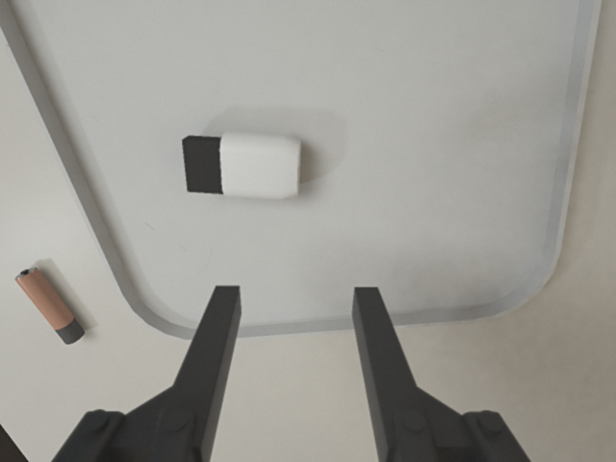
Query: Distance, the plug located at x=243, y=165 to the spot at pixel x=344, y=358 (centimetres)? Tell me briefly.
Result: approx 12.4 centimeters
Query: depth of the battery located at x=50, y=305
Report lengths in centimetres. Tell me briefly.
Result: It's 19.2 centimeters away.
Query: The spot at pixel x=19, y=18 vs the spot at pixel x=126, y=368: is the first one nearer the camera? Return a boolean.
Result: True
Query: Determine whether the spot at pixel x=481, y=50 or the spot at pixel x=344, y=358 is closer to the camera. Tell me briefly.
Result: the spot at pixel x=481, y=50
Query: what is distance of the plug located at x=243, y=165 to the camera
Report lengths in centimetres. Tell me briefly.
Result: About 14.1 centimeters from the camera.
